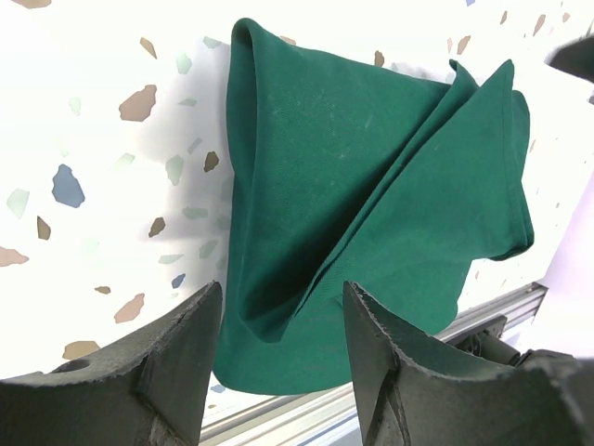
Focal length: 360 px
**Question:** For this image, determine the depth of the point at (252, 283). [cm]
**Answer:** Roughly 17.5 cm

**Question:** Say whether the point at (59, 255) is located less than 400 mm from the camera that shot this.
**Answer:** Yes

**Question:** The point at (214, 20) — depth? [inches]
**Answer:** Roughly 7.2 in

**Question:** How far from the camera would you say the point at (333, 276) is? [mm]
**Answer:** Roughly 184 mm

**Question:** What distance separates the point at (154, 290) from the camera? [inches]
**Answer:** Roughly 8.7 in

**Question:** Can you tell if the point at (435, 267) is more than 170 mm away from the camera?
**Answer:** Yes

